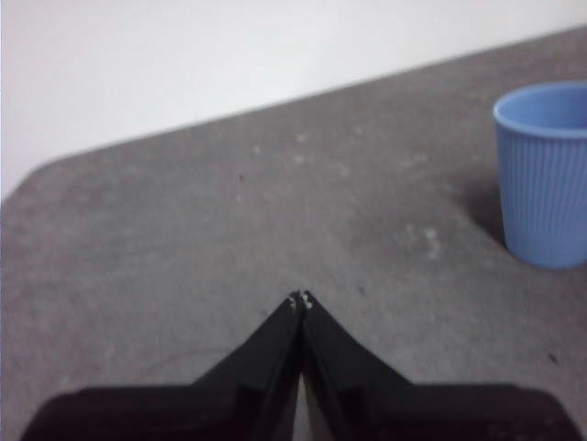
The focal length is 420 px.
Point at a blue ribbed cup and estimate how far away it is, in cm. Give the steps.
Location: (541, 118)
Endpoints: (540, 84), (540, 265)
Apparent size = 265 − 84 = 181 px
Real size ≈ 12.4 cm
Distance = focal length × real size / apparent size = 420 × 12.4 / 181 = 28.8 cm
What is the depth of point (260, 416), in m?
0.07
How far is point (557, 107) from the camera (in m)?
0.29
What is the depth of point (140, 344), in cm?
30.3
